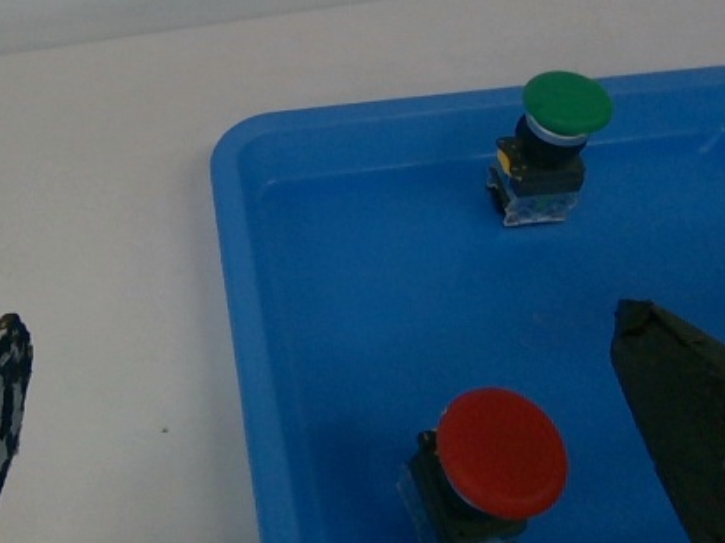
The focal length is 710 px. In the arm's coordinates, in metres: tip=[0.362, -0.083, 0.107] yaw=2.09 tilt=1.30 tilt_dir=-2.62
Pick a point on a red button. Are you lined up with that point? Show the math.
Red button: pixel (499, 451)
Going straight down, the gripper lands: below the picture
Offset right in the picture ≈ 0.059 m
Offset up in the picture ≈ 0.032 m
Picture right, in the arm's axes = (cos(yaw), sin(yaw)) = (cos(2.09), sin(2.09)) = (-0.496, 0.868)
Picture up, in the arm's axes = (-sin(yaw), cos(yaw)) = (-0.868, -0.496)
Move = offset right × picture right + offset up × picture up = 0.059 × (-0.496, 0.868) + 0.032 × (-0.868, -0.496) = (-0.057, 0.035) m
Target = tip + move = (0.362, -0.083) + (-0.057, 0.035) = (0.305, -0.048) m
Distance to move = √((-0.057)² + 0.035²) = 0.067 m
Lined up (within 0.02 m)? 0.067 ≥ 0.02, so no
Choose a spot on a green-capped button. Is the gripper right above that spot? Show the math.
Green-capped button: pixel (566, 105)
Going straight down, the gripper lands: below the picture
Offset right in the picture ≈ 0.122 m
Offset up in the picture ≈ 0.180 m
Picture right, in the arm's axes = (cos(yaw), sin(yaw)) = (cos(2.09), sin(2.09)) = (-0.496, 0.868)
Picture up, in the arm's axes = (-sin(yaw), cos(yaw)) = (-0.868, -0.496)
Move = offset right × picture right + offset up × picture up = 0.122 × (-0.496, 0.868) + 0.180 × (-0.868, -0.496) = (-0.217, 0.017) m
Target = tip + move = (0.362, -0.083) + (-0.217, 0.017) = (0.145, -0.066) m
Distance to move = √((-0.217)² + 0.017²) = 0.218 m
Lined up (within 0.02 m)? 0.218 ≥ 0.02, so no
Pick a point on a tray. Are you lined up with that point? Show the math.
Tray: pixel (235, 195)
Going straight down, the gripper lands: below the picture
Offset right in the picture ≈ -0.022 m
Offset up in the picture ≈ 0.171 m
Picture right, in the arm's axes = (cos(yaw), sin(yaw)) = (cos(2.09), sin(2.09)) = (-0.496, 0.868)
Picture up, in the arm's axes = (-sin(yaw), cos(yaw)) = (-0.868, -0.496)
Move = offset right × picture right + offset up × picture up = -0.022 × (-0.496, 0.868) + 0.171 × (-0.868, -0.496) = (-0.138, -0.104) m
Target = tip + move = (0.362, -0.083) + (-0.138, -0.104) = (0.224, -0.187) m
Distance to move = √((-0.138)² + (-0.104)²) = 0.173 m
Lined up (within 0.02 m)? 0.173 ≥ 0.02, so no
